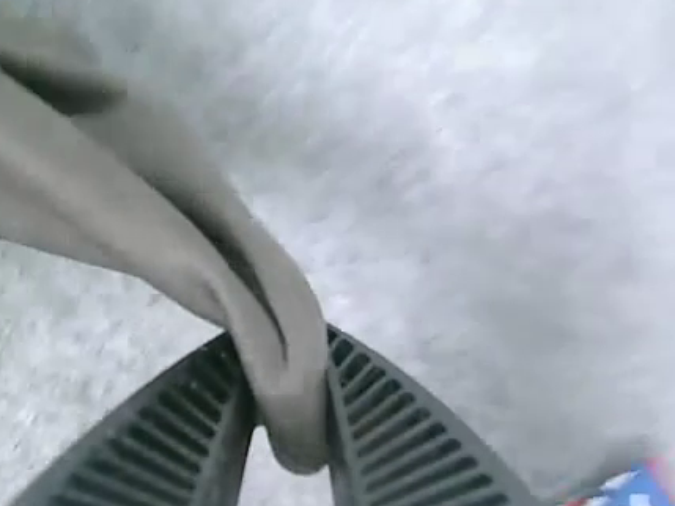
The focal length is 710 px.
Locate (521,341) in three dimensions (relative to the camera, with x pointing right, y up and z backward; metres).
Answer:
(0.091, -0.044, -0.354)

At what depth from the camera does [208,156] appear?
0.31m

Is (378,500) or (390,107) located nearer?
(378,500)

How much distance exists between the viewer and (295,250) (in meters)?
0.32

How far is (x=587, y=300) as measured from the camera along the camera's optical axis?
1.195 feet

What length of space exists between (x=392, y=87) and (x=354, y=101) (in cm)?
2.1

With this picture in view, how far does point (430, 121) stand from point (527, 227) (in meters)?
0.07

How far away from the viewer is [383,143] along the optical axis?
1.102 ft

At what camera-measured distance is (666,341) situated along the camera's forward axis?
14.83 inches

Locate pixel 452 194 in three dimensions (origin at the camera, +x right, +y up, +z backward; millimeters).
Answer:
(56, 29, -346)

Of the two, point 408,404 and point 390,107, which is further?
point 390,107

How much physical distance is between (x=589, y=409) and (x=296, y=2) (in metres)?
0.25

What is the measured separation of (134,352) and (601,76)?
0.27 meters

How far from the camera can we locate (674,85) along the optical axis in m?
0.38

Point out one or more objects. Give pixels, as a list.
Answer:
- dark shirt (16, 172)

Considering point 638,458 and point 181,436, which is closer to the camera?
point 181,436

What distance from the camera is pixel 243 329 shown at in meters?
0.12

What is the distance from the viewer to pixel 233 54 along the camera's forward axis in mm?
317
